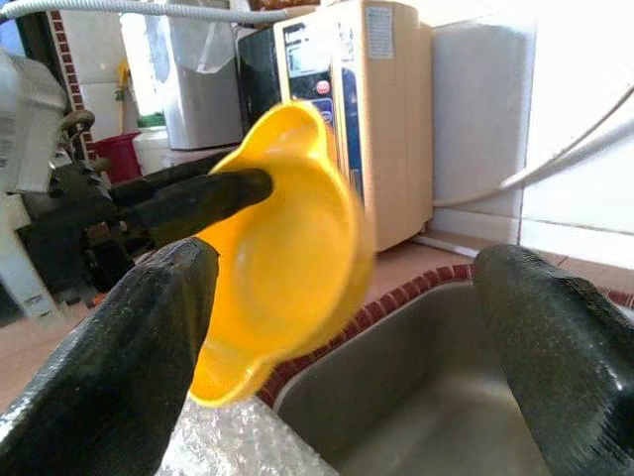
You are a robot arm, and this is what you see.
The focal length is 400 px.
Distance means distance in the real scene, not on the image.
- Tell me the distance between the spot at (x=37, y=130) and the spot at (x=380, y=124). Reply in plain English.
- Measured in 3D, the distance from the spot at (x=37, y=130) to the spot at (x=380, y=124) is 35.8 cm.
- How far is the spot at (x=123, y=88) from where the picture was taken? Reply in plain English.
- The spot at (x=123, y=88) has a depth from the camera of 83.6 cm.
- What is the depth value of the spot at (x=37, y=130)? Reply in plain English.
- In this image, the depth of the spot at (x=37, y=130) is roughly 13.1 cm.
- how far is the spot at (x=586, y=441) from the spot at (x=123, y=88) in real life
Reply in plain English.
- Measured in 3D, the distance from the spot at (x=123, y=88) to the spot at (x=586, y=441) is 95.7 cm.
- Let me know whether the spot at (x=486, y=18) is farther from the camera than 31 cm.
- yes
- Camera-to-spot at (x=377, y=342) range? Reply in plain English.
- Relative to the camera, the spot at (x=377, y=342) sits at a depth of 39.8 cm.
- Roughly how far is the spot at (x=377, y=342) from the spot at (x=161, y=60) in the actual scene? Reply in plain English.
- The spot at (x=377, y=342) and the spot at (x=161, y=60) are 47.5 cm apart.
